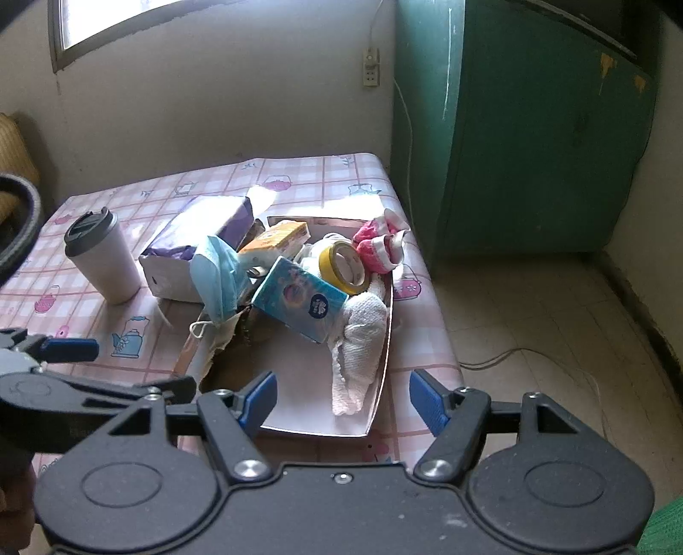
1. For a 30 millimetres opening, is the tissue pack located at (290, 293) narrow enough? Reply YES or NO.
NO
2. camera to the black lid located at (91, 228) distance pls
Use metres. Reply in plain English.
Along the camera's viewing axis, the black lid located at (91, 228) is 0.285 metres out.
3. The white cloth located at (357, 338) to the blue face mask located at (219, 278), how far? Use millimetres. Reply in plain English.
Between the white cloth located at (357, 338) and the blue face mask located at (219, 278), the distance is 142 millimetres.
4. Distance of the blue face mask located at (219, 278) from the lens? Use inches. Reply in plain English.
The range from the camera to the blue face mask located at (219, 278) is 11.3 inches.
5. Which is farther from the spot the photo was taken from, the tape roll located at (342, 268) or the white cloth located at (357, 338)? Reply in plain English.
In this photo, of the tape roll located at (342, 268) and the white cloth located at (357, 338), the more distant one is the tape roll.
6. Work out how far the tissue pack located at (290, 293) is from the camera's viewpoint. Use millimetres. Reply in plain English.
In this image, the depth of the tissue pack located at (290, 293) is roughly 284 millimetres.
